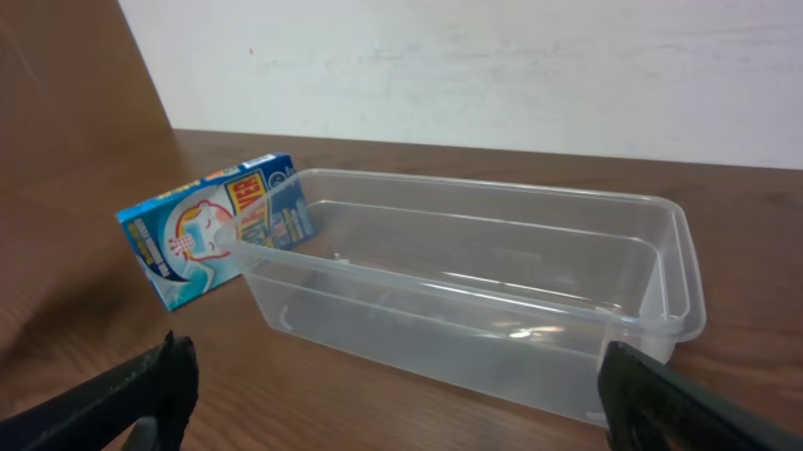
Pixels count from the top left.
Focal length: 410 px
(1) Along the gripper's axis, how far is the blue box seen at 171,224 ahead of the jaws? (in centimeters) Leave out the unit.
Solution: 26.7
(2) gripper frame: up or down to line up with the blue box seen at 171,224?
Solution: down
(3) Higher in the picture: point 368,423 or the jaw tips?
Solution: the jaw tips
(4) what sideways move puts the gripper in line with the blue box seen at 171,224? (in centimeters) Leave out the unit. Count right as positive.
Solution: -21.2
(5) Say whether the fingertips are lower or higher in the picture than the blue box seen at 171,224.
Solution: lower
